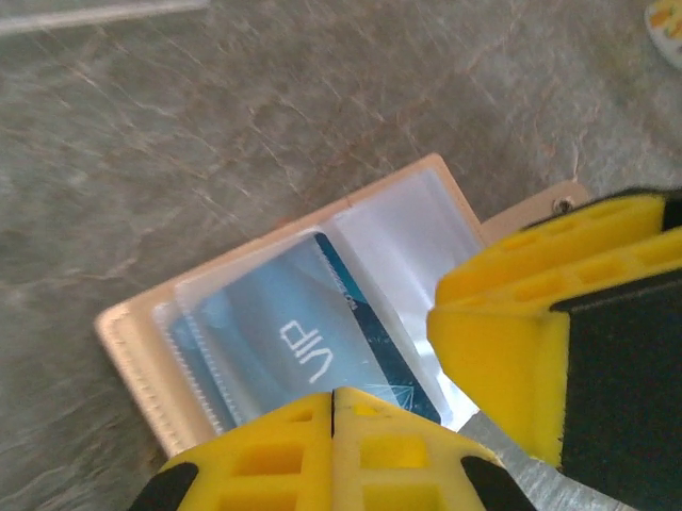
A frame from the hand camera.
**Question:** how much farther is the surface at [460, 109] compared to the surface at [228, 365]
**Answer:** 10.1 centimetres

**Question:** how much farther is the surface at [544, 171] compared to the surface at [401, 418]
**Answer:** 17.6 centimetres

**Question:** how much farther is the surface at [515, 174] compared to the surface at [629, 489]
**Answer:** 15.7 centimetres

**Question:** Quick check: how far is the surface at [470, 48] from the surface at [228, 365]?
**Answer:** 23.3 centimetres

